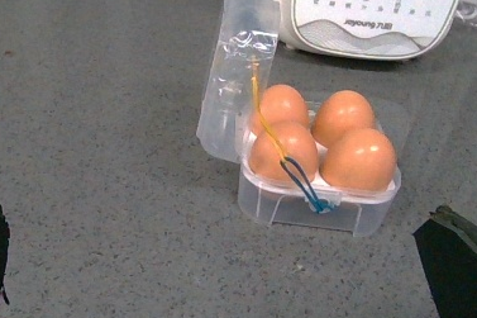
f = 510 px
Prompt: How much lateral travel brings the tool tip in line with the top egg located at (282,100)?
Response: right: 6.9 centimetres

Prompt: how much further does the gripper need to advance to be level with the top egg located at (282,100)
Response: 22.4 centimetres

